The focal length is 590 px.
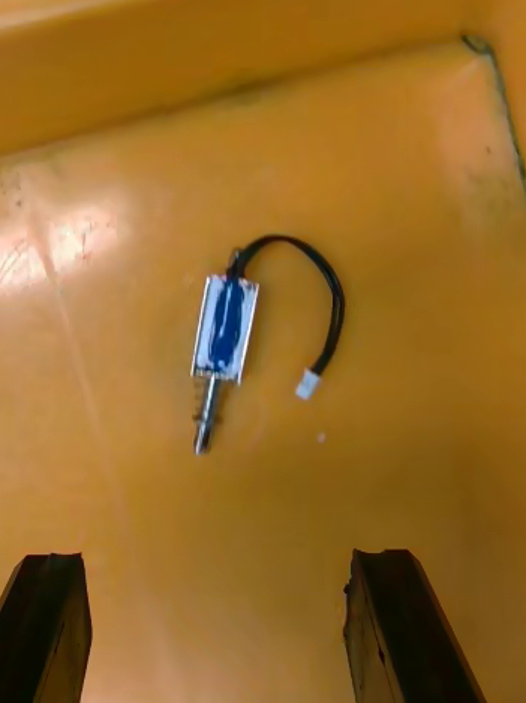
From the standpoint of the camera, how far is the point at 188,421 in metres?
0.19

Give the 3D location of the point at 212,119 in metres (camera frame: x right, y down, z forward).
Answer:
(-0.016, -0.072, 0.177)

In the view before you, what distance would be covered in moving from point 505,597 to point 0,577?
0.16 meters

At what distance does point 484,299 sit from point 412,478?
0.06 meters

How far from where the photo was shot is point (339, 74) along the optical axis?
0.18 m

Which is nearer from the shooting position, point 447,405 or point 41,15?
point 41,15

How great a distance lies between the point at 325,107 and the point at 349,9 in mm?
40

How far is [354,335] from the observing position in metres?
0.19

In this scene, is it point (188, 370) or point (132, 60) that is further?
point (188, 370)

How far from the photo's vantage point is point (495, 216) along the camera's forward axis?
189 mm

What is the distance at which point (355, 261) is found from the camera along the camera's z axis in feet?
0.61

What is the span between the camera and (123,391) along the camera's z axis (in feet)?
0.60

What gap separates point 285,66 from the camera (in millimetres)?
167

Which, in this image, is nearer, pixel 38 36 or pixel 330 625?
pixel 38 36

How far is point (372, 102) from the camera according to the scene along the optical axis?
0.18 metres

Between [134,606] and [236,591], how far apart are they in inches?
1.28

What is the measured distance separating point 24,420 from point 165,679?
94 mm

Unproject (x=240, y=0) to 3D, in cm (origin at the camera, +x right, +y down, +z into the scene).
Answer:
(-0.5, -7.7, 12.2)

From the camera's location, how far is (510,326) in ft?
0.64

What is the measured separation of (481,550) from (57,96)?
187 millimetres

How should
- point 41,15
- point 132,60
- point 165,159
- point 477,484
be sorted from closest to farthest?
point 41,15
point 132,60
point 165,159
point 477,484

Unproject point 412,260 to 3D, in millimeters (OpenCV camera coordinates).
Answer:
(47, -29, 188)

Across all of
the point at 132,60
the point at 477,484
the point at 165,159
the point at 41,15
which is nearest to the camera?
the point at 41,15
